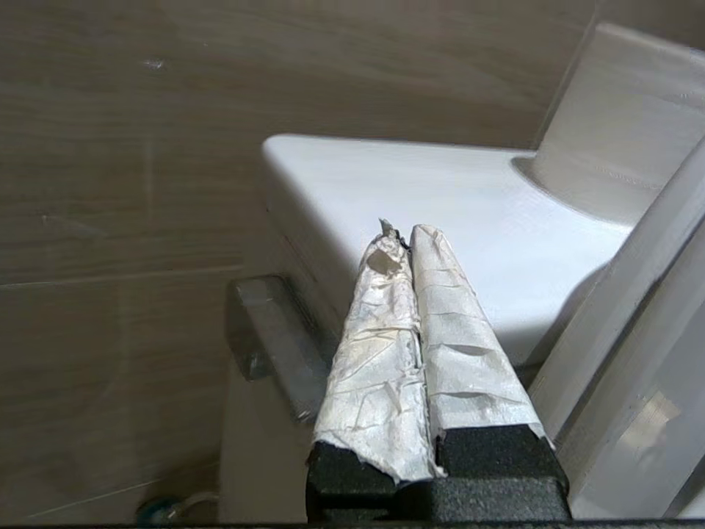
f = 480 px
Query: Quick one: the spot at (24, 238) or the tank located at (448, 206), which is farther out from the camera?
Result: The spot at (24, 238)
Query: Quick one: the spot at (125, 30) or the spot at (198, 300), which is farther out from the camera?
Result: The spot at (198, 300)
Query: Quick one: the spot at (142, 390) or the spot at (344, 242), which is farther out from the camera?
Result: The spot at (142, 390)
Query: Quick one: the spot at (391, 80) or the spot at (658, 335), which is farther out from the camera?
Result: The spot at (391, 80)
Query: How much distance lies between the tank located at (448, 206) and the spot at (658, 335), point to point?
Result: 0.116 m
